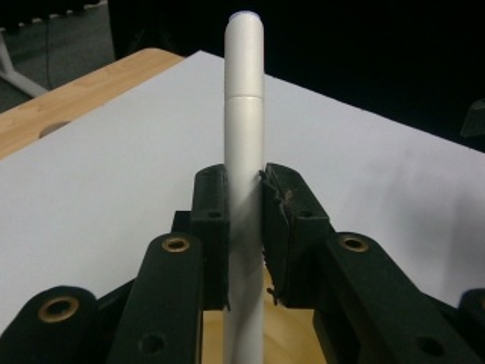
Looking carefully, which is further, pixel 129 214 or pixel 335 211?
pixel 335 211

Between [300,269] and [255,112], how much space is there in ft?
0.139

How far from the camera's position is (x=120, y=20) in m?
1.276

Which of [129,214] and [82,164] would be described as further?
[82,164]

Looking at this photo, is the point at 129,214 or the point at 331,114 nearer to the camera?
the point at 129,214

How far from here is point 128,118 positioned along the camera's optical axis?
0.353 meters

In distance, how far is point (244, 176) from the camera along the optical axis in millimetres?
92

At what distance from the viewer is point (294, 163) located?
13.40 inches

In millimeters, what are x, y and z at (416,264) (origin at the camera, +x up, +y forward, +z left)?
(-66, 272, -137)

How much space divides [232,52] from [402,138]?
1.183ft

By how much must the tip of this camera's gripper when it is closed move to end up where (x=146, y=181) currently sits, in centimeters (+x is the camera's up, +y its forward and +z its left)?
(0.8, 17.7, 8.7)

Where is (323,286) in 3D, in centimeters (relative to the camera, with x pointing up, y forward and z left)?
(-2.3, 7.3, -1.7)

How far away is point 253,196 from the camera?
9.5 centimetres

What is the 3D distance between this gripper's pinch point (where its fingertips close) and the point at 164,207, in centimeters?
17.4

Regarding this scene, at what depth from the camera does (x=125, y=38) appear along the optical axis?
1327 millimetres

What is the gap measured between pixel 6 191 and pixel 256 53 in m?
0.264

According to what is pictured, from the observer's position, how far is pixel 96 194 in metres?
0.271

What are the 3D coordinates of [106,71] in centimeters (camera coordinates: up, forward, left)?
(15.8, 45.7, 19.5)

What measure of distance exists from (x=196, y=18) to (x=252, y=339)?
1.076 m

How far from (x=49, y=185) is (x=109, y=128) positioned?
0.309 feet

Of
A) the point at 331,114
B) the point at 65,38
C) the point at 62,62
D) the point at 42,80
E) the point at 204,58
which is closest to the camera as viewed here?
the point at 331,114

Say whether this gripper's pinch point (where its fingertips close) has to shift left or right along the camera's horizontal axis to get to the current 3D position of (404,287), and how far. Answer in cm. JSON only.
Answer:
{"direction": "right", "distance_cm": 2.8}

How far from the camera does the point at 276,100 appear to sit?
423 millimetres

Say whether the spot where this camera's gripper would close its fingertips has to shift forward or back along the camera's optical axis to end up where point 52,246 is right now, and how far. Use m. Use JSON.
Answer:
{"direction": "forward", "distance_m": 0.116}

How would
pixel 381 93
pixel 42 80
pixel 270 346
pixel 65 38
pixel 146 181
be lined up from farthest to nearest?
1. pixel 65 38
2. pixel 42 80
3. pixel 381 93
4. pixel 146 181
5. pixel 270 346

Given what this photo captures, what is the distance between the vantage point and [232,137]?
0.091 meters

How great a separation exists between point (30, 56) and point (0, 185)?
1.759 meters
